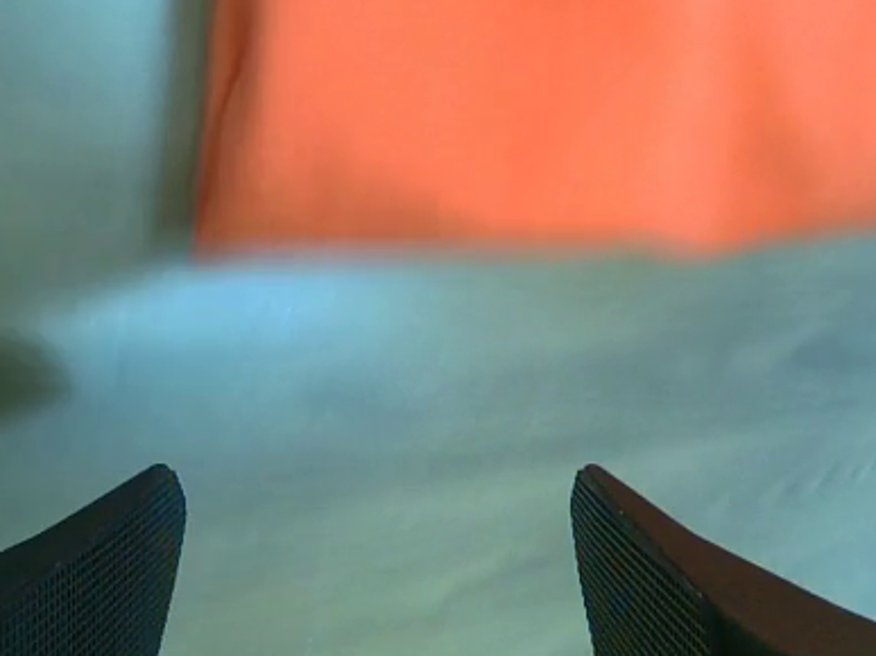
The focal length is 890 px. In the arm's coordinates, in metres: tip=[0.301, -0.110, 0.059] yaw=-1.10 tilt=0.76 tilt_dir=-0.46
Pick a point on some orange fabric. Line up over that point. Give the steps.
Orange fabric: pixel (671, 35)
Going straight down, the gripper lands at: (247, 377)
Gap right in the image ≈ 0.114 m
Gap up in the image ≈ 0.059 m
Image right, in the arm's axes = (cos(yaw), sin(yaw)) = (cos(-1.10), sin(-1.10)) = (0.454, -0.891)
Image up, in the arm's axes = (-sin(yaw), cos(yaw)) = (0.891, 0.454)
Move = gap right × image right + gap up × image up = 0.114 × (0.454, -0.891) + 0.059 × (0.891, 0.454) = (0.104, -0.075) m
New position = tip + move = (0.301, -0.110) + (0.104, -0.075) = (0.405, -0.185) m
Length of the move = √(0.104² + (-0.075)²) = 0.128 m
Already lined up (within 0.02 m)? 0.128 ≥ 0.02, so no
